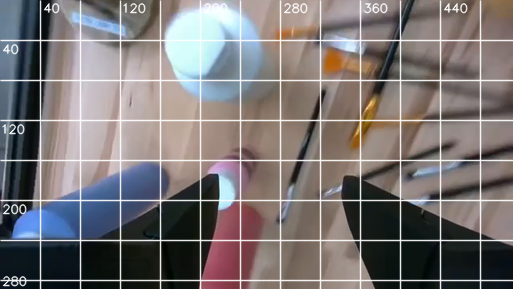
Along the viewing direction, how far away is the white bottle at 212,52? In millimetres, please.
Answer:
108 millimetres
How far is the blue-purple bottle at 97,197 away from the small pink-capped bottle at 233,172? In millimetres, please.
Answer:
111 millimetres
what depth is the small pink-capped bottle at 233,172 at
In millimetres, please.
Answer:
200 millimetres
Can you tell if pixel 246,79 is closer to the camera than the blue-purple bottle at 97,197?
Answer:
Yes
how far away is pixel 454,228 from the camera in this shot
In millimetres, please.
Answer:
64 millimetres
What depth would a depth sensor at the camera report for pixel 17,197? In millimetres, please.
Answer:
321 millimetres
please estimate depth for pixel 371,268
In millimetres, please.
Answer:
86 millimetres
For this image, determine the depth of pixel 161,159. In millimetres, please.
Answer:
299 millimetres
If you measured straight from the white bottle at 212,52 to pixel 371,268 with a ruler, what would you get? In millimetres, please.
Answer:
101 millimetres
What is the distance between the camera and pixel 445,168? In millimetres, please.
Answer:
254 millimetres
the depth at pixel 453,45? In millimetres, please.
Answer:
236 millimetres
